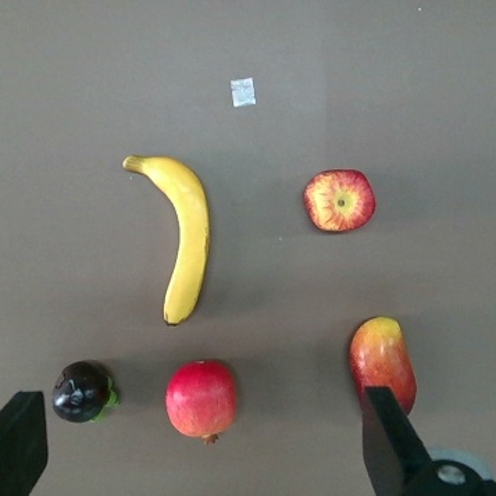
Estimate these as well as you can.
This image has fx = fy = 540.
If the red apple gets towed away from the middle of the image, which side goes first, right or left?
Right.
Would light from a torch held at the red pomegranate have to travel right or left across the picture to reach the red apple?
Right.
If the picture were mirrored vertically, on which side of the red pomegranate would the red-yellow mango show up, left or right?
Right.
Turn the photo upside down with a half-turn. Is the red-yellow mango then to the left or right of the yellow banana?
Left.
Were the photo printed and hung upside down on a wall, which of the red-yellow mango or the yellow banana would be seen nearer the ceiling?
The red-yellow mango.
